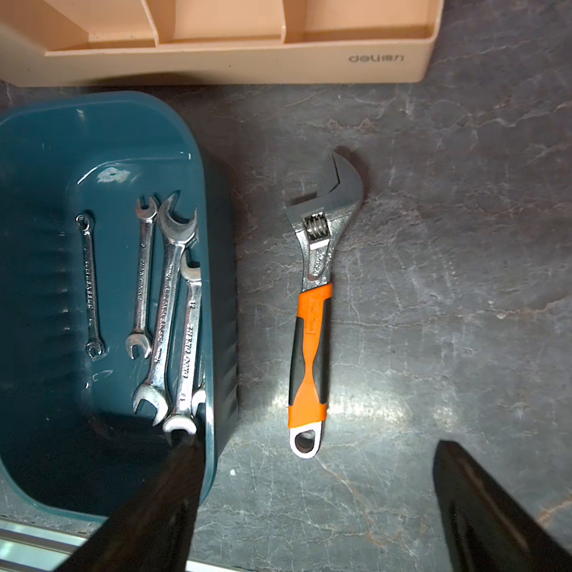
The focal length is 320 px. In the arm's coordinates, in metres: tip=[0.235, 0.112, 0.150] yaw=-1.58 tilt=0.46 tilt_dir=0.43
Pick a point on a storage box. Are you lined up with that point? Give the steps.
Storage box: pixel (25, 297)
Spot straight below the gripper: (356, 345)
Offset right in the image ≈ -0.240 m
Offset up in the image ≈ 0.032 m
Image right, in the arm's axes = (cos(yaw), sin(yaw)) = (cos(-1.58), sin(-1.58)) = (-0.009, -1.000)
Image up, in the arm's axes = (-sin(yaw), cos(yaw)) = (1.000, -0.009)
Move = offset right × image right + offset up × image up = -0.240 × (-0.009, -1.000) + 0.032 × (1.000, -0.009) = (0.034, 0.240) m
Target = tip + move = (0.235, 0.112) + (0.034, 0.240) = (0.269, 0.352) m
Length of the move = √(0.034² + 0.240²) = 0.242 m
Lined up (within 0.02 m)? 0.242 ≥ 0.02, so no
